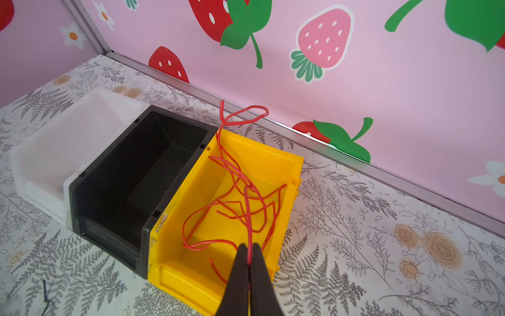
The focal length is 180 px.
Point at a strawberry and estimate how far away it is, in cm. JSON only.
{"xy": [323, 36], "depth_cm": 23.0}
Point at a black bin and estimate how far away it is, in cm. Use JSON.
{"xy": [123, 190], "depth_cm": 26.3}
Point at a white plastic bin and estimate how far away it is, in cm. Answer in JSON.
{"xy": [56, 153], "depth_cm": 27.5}
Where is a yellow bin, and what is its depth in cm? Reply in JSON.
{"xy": [181, 272], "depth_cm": 18.6}
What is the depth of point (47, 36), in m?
0.47
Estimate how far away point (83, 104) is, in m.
0.29
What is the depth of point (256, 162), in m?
0.25
